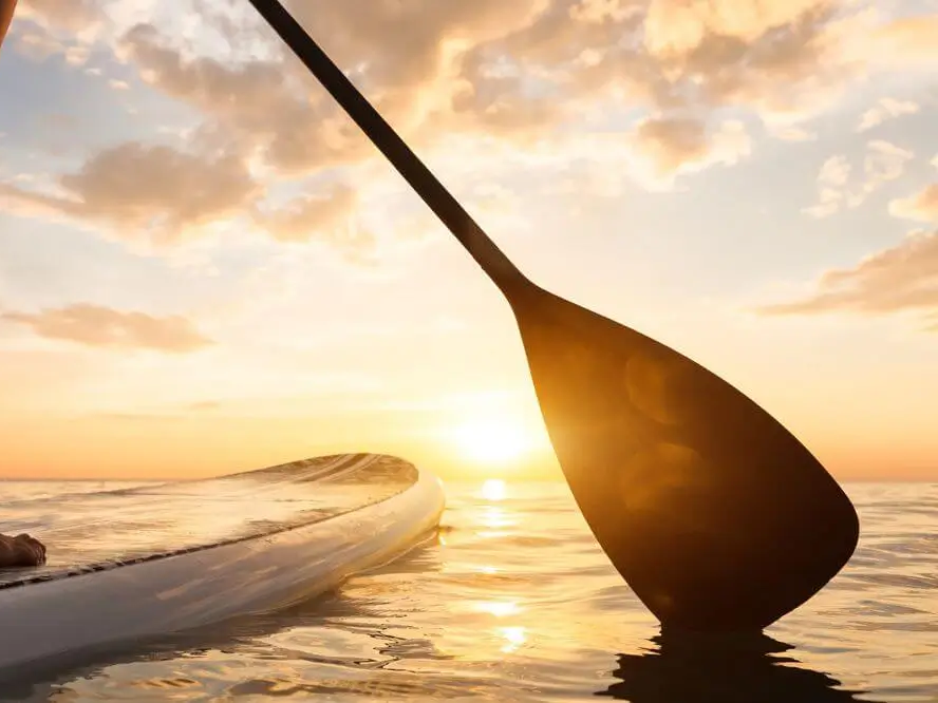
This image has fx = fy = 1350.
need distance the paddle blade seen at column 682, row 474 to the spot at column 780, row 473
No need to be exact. Roughly 0.1 m
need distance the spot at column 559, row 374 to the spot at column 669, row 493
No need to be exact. Roughly 0.2 m
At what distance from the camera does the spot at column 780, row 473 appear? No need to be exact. Roughly 1.3 m
